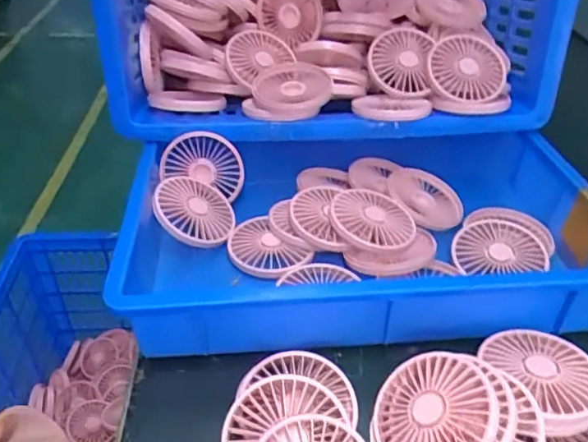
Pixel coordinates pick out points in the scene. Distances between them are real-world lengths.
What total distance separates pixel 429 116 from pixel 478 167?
0.301 ft

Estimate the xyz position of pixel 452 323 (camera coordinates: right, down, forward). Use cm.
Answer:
(13.0, 8.3, 42.9)

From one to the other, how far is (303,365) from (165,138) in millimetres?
277

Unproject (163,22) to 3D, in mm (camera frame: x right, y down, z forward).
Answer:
(-143, -217, 579)

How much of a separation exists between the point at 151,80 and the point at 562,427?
0.535 meters

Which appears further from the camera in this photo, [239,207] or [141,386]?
[239,207]

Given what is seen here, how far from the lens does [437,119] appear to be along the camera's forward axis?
58.1cm

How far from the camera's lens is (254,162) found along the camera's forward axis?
0.595m

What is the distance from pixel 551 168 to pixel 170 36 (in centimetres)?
45.4

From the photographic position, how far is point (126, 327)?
113.1 cm

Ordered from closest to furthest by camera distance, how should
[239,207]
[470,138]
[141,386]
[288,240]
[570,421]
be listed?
[570,421] → [141,386] → [288,240] → [470,138] → [239,207]

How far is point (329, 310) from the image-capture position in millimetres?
410

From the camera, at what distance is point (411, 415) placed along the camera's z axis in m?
0.361

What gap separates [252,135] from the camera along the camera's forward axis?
0.557 metres

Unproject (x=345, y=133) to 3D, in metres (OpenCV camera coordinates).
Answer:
(0.056, -0.095, 0.576)

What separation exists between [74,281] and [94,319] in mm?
118

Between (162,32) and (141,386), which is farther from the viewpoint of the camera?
(162,32)

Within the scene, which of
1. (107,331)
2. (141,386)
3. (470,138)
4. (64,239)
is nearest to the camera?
(141,386)

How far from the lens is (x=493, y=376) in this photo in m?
0.362

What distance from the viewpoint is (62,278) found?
1.041 meters

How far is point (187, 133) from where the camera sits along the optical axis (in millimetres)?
543

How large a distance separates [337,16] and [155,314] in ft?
1.340

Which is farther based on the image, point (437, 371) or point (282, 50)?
point (282, 50)
